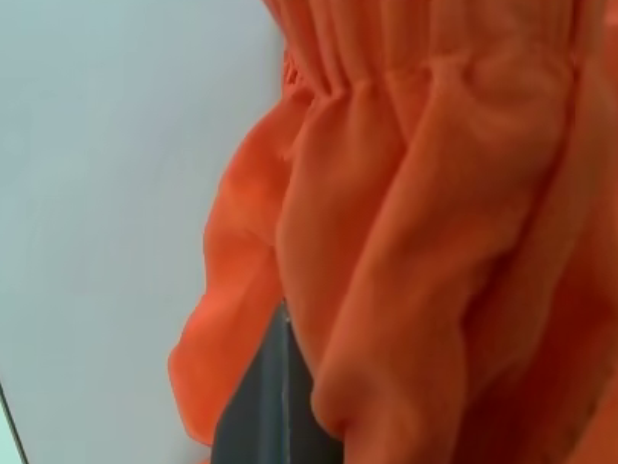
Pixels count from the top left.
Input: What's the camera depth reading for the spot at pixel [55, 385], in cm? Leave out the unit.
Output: 24.9
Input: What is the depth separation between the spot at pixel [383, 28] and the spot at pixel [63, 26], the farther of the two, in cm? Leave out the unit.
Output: 22.6
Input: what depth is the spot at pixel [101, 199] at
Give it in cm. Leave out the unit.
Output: 26.2
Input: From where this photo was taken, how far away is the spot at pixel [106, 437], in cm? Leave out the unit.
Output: 23.6
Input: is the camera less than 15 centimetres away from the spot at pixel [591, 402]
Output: yes
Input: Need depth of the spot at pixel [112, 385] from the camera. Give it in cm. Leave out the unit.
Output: 24.0
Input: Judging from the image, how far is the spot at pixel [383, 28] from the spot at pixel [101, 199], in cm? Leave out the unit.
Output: 21.8
